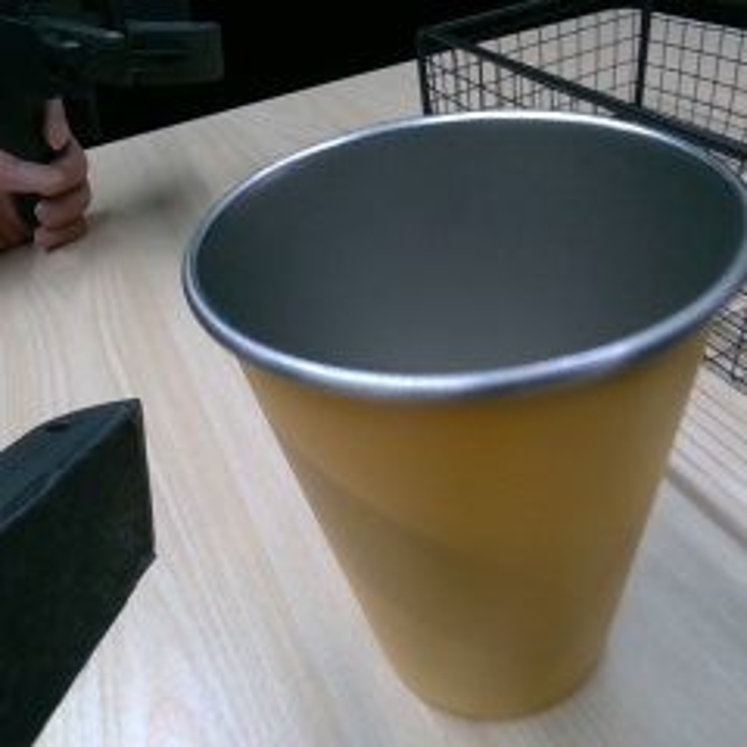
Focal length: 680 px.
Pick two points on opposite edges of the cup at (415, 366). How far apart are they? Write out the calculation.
Actual size ≈ 7.7 cm
Endpoints: (184, 275), (664, 466)
Apparent size = sqrt((664 - 184)^2 + (466 - 275)^2) = 517 px
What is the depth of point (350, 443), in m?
0.087
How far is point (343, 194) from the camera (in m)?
0.136
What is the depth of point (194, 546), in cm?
20.1
